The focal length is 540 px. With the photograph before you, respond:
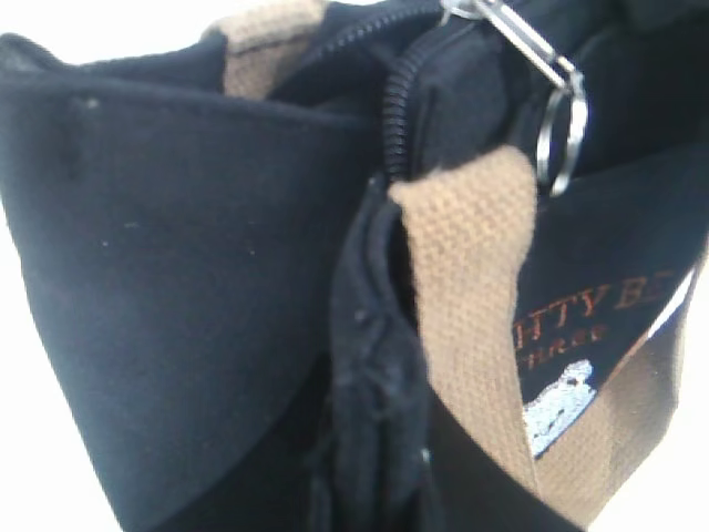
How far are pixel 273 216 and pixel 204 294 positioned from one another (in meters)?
0.02

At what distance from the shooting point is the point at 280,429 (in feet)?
0.28

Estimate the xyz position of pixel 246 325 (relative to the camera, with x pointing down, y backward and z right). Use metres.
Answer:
(0.015, -0.112, -0.023)

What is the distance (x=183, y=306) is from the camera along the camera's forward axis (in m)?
0.11

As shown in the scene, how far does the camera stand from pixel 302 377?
118mm

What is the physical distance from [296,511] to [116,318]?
2.26 inches

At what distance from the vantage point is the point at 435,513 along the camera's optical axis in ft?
0.21

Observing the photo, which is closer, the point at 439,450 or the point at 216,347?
the point at 439,450

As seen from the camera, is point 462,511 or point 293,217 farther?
point 293,217

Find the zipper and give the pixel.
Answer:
(399, 104)

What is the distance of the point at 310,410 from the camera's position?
0.09 metres

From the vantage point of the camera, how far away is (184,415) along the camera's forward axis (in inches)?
4.40

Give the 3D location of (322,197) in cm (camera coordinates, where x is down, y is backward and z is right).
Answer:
(-1.1, -11.3, -0.7)

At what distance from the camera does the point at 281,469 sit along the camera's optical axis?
0.245 ft

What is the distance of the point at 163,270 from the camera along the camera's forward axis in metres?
0.10

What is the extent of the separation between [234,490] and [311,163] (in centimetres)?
6.3
